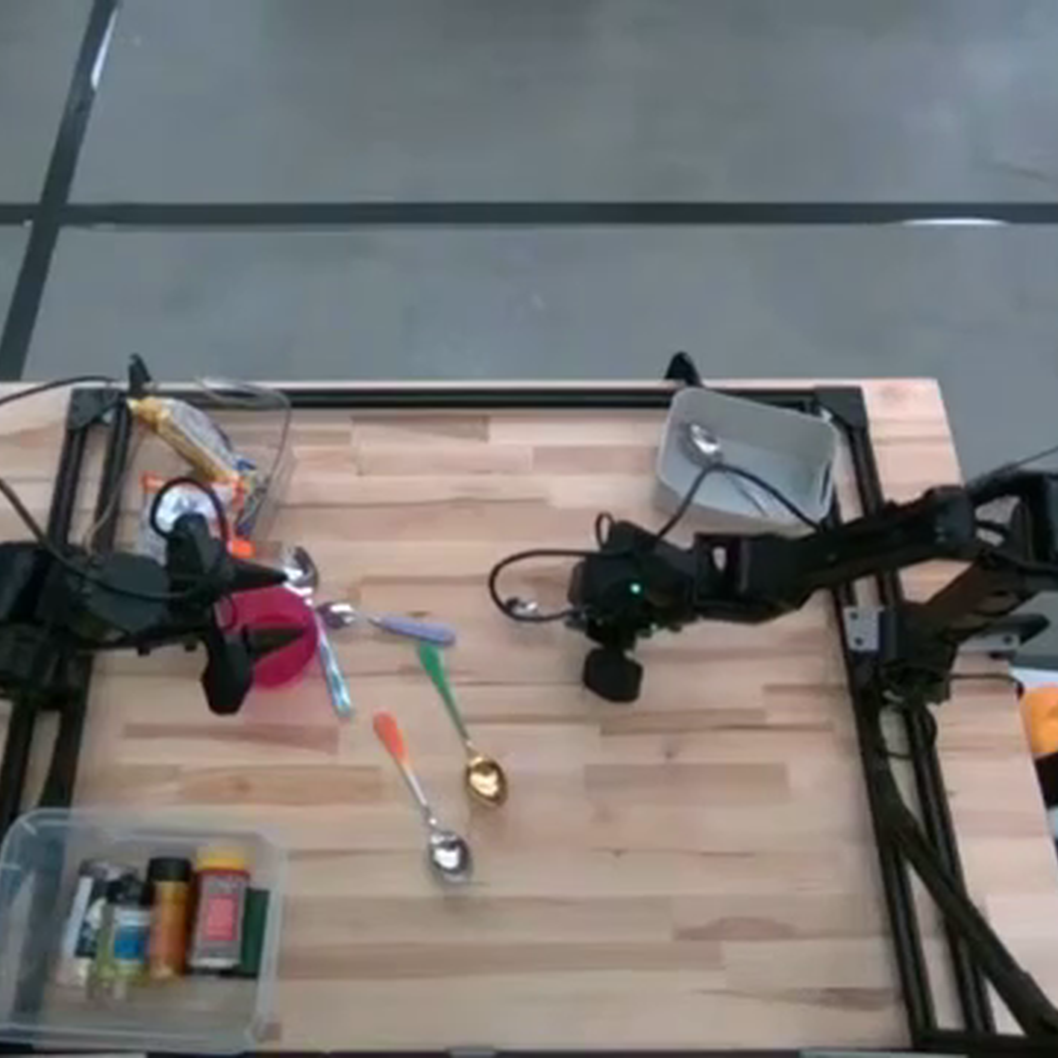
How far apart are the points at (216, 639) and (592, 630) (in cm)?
39.1
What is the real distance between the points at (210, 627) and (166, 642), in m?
0.038
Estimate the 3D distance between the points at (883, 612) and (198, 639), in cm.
66.3
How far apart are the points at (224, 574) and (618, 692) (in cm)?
41.9
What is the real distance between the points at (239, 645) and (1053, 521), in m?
0.632
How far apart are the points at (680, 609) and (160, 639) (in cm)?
47.8
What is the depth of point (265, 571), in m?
0.875
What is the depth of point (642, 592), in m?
0.864
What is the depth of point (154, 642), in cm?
78.8
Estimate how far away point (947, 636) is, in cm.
84.9
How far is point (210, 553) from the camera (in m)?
0.765
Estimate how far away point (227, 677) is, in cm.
76.5
